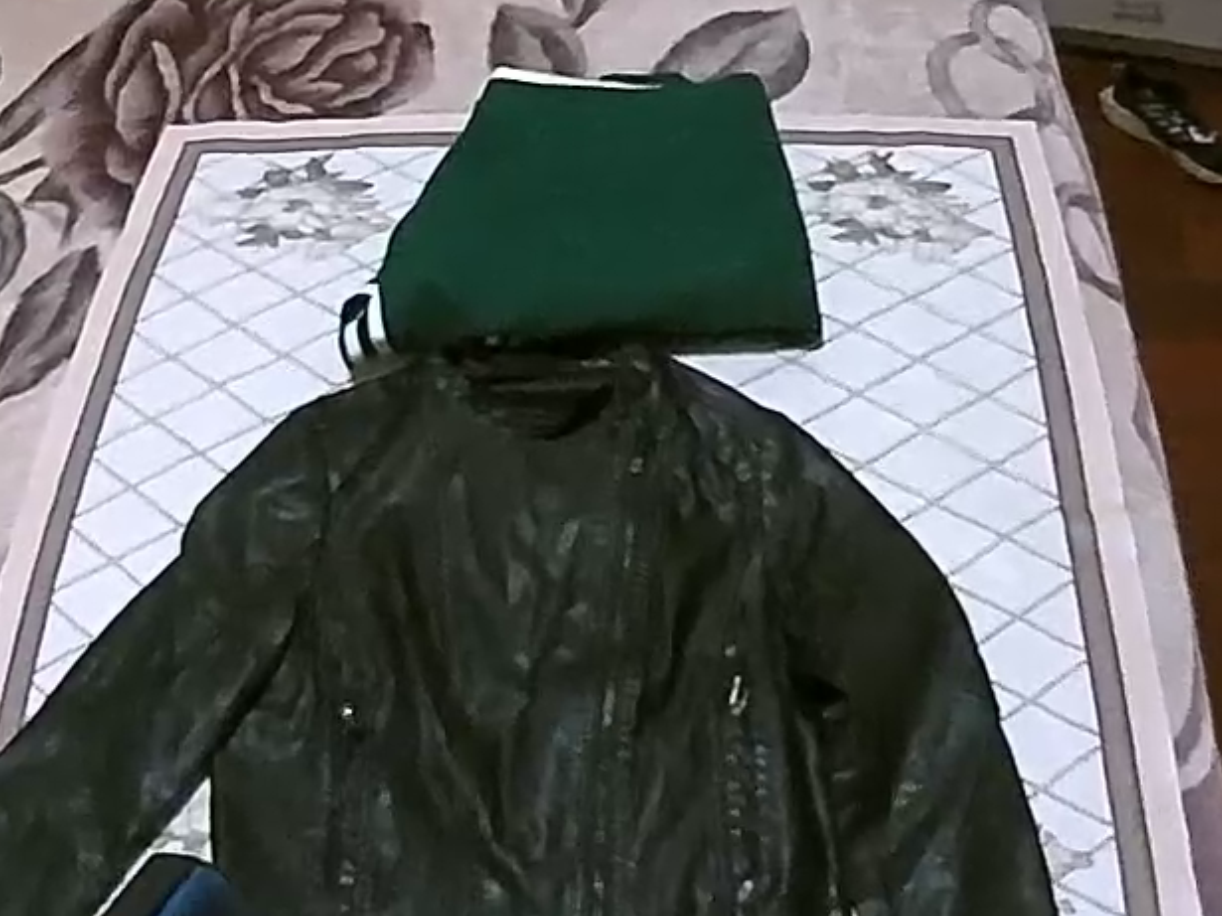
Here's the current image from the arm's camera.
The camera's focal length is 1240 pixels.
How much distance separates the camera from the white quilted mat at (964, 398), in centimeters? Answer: 90.6 centimeters
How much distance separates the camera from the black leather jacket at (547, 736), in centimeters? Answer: 76.7 centimeters
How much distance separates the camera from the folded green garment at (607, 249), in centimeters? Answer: 89.9 centimeters
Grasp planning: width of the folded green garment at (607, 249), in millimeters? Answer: 306 millimeters
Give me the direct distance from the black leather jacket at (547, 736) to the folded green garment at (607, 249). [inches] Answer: 14.3 inches
